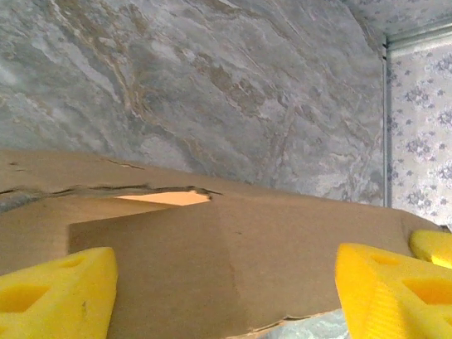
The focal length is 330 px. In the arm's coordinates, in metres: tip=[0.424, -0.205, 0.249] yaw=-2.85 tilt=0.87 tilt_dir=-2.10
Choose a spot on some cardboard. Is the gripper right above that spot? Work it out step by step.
Cardboard: pixel (250, 254)
Going straight down, the gripper lands at: (191, 252)
Error right in the picture ≈ 0.022 m
Error up in the picture ≈ -0.003 m
Picture right, in the arm's axes = (cos(yaw), sin(yaw)) = (cos(-2.85), sin(-2.85)) = (-0.958, -0.287)
Picture up, in the arm's axes = (-sin(yaw), cos(yaw)) = (0.287, -0.958)
Move = error right × picture right + error up × picture up = 0.022 × (-0.958, -0.287) + (-0.003) × (0.287, -0.958) = (-0.022, -0.003) m
Goal = tip + move = (0.424, -0.205) + (-0.022, -0.003) = (0.402, -0.208) m
Distance to move = √((-0.022)² + (-0.003)²) = 0.022 m
Lined up (within 0.02 m)? 0.022 ≥ 0.02, so no
